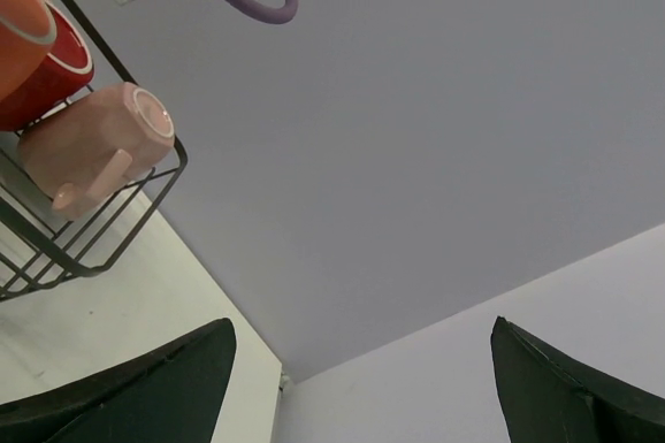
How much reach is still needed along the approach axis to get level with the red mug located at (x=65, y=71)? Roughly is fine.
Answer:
The red mug located at (x=65, y=71) is 270 millimeters ahead.
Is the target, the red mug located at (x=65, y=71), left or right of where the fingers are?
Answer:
The answer is left.
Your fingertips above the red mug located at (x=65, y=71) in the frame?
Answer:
Nope.
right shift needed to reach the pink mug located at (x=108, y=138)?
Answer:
nope
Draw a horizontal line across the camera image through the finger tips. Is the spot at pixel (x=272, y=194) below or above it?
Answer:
The spot at pixel (x=272, y=194) appears above the finger tips in the camera image.
